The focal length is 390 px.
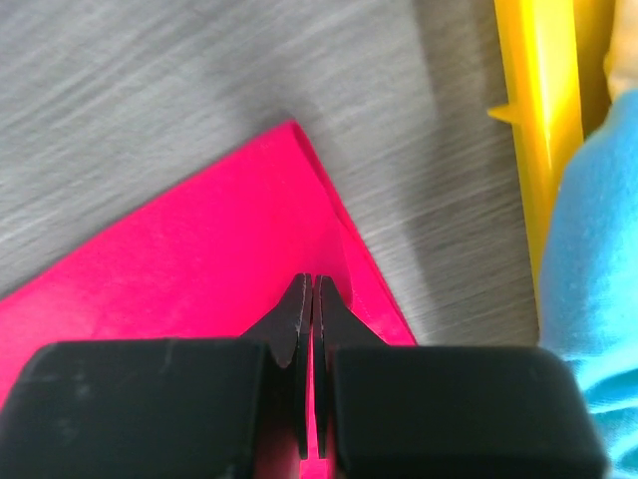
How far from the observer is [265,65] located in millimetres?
160

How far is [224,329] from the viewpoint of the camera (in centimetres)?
21.1

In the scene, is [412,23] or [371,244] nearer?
[412,23]

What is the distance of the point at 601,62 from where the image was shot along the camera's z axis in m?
0.146

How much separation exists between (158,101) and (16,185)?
0.283ft

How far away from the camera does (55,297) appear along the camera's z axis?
210 mm

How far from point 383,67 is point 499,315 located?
5.31 inches

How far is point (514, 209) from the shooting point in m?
0.178

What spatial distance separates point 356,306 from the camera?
20.0 cm

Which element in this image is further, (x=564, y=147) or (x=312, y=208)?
(x=312, y=208)

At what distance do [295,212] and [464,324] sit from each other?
106 mm

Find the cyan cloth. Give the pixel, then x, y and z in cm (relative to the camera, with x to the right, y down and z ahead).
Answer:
(598, 249), at (6.4, 0.3, 8.9)

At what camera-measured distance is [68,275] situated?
8.04 inches

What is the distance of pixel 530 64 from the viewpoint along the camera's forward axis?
108 mm

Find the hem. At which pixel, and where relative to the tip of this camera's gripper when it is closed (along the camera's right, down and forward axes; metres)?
(179, 269), offset (-0.069, -0.002, 0.050)

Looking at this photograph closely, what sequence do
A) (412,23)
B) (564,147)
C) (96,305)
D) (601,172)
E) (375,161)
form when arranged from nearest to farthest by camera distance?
1. (601,172)
2. (564,147)
3. (412,23)
4. (375,161)
5. (96,305)

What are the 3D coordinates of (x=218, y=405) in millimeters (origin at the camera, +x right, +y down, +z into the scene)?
(-8, 13, 31)

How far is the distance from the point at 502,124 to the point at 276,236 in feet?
0.367

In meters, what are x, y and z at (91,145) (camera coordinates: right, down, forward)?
(-0.105, -0.043, 0.178)
